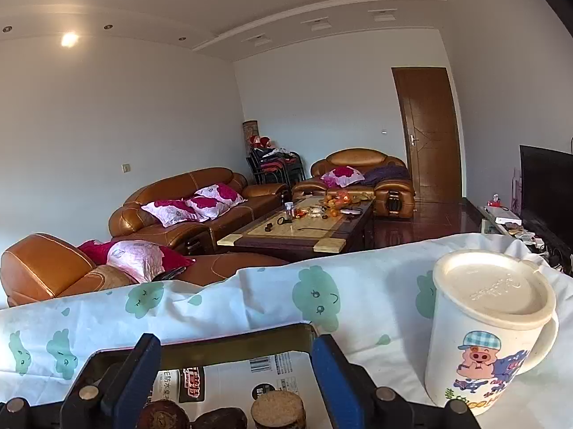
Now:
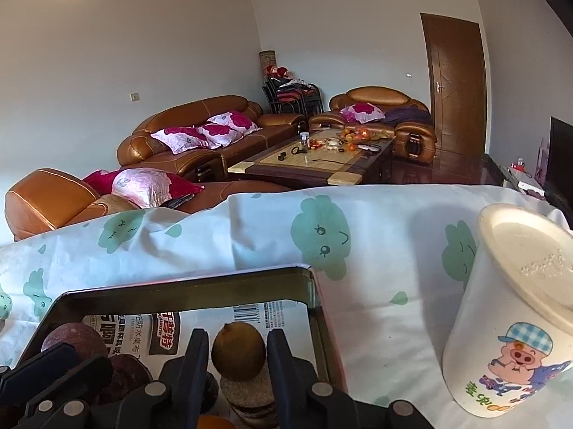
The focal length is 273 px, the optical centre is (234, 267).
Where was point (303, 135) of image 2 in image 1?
[288, 205]
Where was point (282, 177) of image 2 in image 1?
[270, 248]
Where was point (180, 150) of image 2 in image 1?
[170, 223]
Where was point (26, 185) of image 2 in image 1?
[24, 248]
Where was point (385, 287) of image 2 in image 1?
[371, 333]
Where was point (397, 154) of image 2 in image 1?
[378, 213]
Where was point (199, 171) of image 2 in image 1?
[189, 244]
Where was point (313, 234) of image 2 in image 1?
[310, 297]
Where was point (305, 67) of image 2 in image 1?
[285, 134]
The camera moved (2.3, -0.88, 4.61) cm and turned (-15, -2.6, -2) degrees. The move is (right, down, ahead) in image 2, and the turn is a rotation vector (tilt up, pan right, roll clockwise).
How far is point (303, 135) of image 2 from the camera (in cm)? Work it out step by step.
Match in image 1: (288, 205)
Lens distortion: too large to triangulate
Estimated depth ≈ 164.6 cm
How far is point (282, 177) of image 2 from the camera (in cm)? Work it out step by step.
Match in image 1: (270, 248)
Lens distortion: small
Without the rotation = (270, 248) rotated by (15, 2.6, 2) degrees = (287, 174)
Parallax in x = 287 - 282 = 5 px, too small to triangulate
Estimated depth ≈ 138.9 cm
